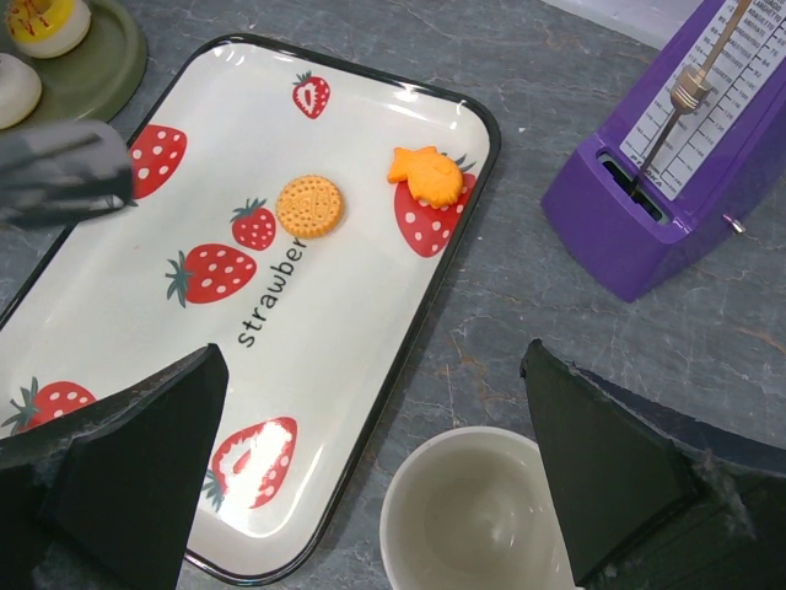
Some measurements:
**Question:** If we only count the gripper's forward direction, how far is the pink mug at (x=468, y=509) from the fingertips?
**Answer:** 1.5 cm

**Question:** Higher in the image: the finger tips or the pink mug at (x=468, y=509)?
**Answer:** the finger tips

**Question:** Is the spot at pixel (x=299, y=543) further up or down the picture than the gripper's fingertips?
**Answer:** down

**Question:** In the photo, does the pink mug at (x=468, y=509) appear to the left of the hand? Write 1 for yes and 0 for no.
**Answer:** 0

